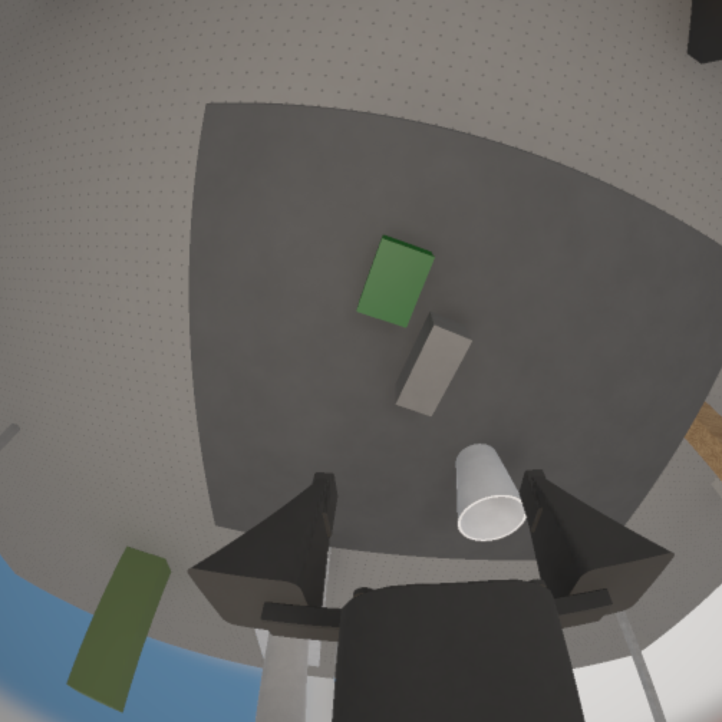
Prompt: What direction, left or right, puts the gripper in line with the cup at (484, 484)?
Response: Right.

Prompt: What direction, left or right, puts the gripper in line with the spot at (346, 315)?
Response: Left.

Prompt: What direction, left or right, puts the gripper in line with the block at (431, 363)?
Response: Right.

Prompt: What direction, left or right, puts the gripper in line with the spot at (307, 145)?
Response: Left.

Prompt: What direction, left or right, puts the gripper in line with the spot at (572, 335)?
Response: Right.

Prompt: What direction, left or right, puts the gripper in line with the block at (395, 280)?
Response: Left.

